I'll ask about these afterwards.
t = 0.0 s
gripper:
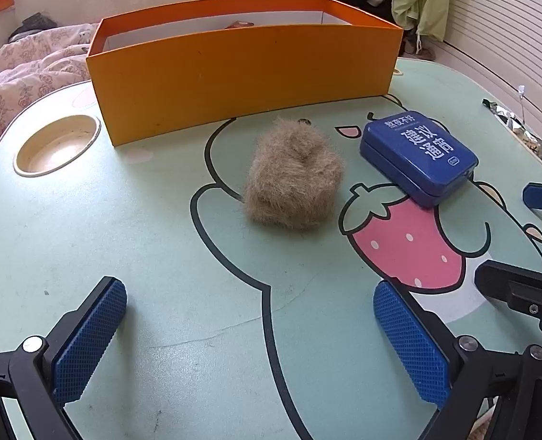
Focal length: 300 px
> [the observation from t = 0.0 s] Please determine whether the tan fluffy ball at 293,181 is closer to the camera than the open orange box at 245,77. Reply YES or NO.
YES
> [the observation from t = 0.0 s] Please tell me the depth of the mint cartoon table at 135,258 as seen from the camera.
about 12.5 cm
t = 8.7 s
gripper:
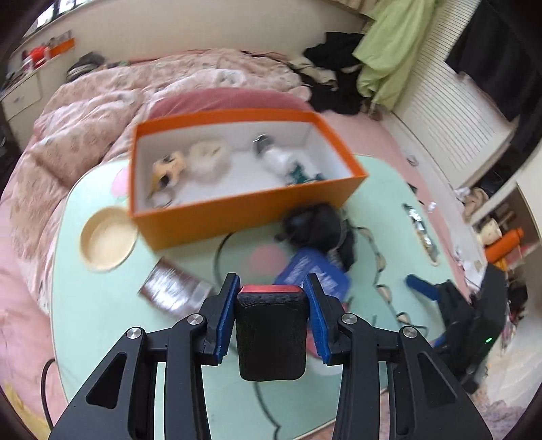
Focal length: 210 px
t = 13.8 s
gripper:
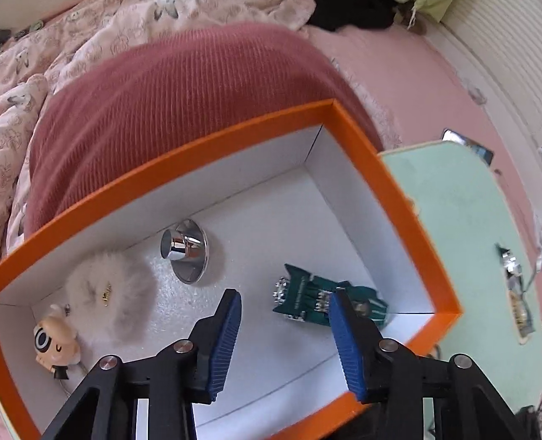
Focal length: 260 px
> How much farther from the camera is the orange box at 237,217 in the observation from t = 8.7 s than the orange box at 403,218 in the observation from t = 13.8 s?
7.5 cm
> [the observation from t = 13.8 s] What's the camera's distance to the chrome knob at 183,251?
about 13.7 cm
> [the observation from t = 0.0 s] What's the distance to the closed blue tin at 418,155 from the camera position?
about 15.1 cm
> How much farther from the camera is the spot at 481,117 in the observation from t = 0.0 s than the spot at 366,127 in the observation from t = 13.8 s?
5.1 cm
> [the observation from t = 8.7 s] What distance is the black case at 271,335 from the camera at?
about 9.9 cm
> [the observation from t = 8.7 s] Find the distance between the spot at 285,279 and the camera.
about 17.9 cm
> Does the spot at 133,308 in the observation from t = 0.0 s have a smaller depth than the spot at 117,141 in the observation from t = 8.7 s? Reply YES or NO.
YES
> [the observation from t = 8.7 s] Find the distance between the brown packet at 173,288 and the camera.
about 15.4 cm
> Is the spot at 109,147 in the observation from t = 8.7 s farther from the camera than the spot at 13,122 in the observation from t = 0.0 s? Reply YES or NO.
YES
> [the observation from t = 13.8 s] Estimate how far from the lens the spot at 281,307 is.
about 14.1 cm
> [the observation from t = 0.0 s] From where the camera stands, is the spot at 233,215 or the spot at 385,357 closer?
the spot at 385,357
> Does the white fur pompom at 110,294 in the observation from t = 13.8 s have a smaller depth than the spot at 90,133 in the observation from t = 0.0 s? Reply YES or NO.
YES
